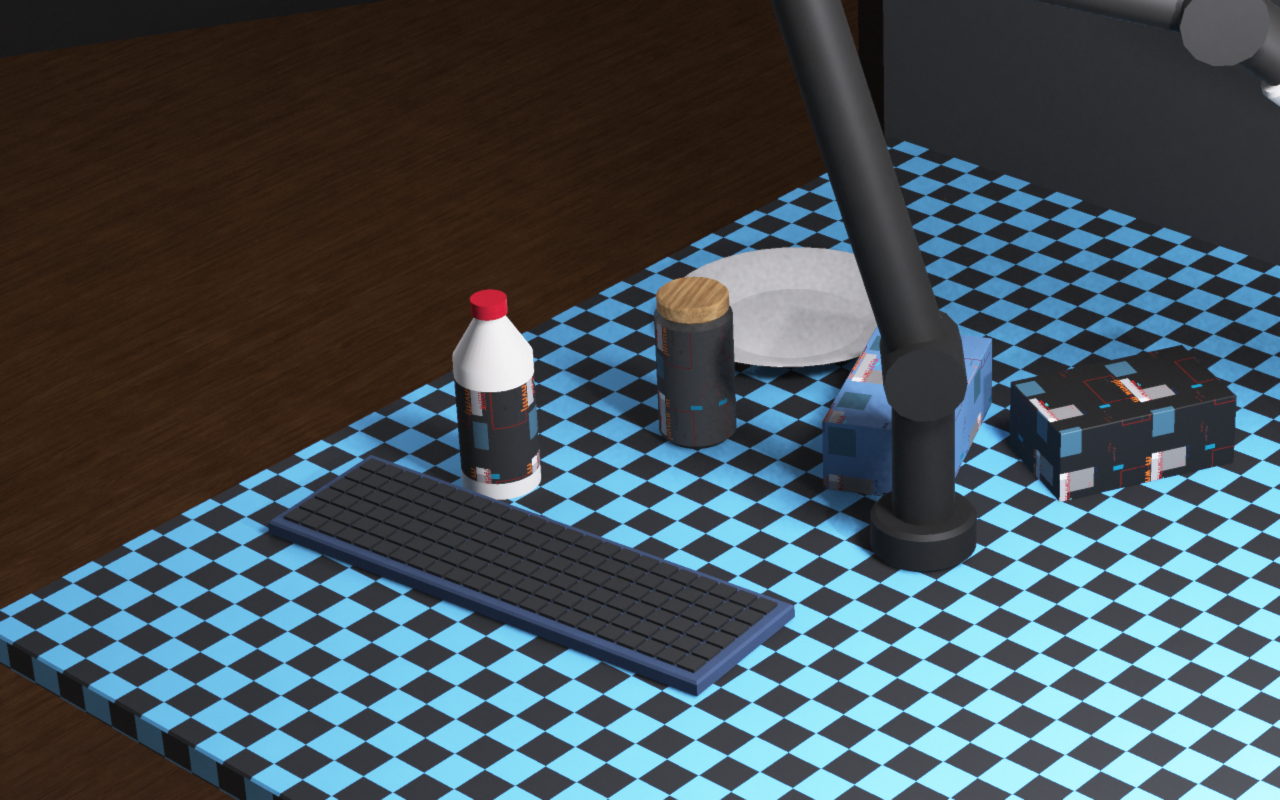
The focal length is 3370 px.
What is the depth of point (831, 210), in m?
3.251
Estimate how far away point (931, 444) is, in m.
2.637
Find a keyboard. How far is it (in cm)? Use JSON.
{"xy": [535, 573], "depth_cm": 267.1}
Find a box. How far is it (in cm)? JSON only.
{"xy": [1122, 422], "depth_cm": 274.6}
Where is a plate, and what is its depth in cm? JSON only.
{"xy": [794, 305], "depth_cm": 307.5}
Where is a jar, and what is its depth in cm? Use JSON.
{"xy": [695, 362], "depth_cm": 281.6}
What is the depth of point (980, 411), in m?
2.867
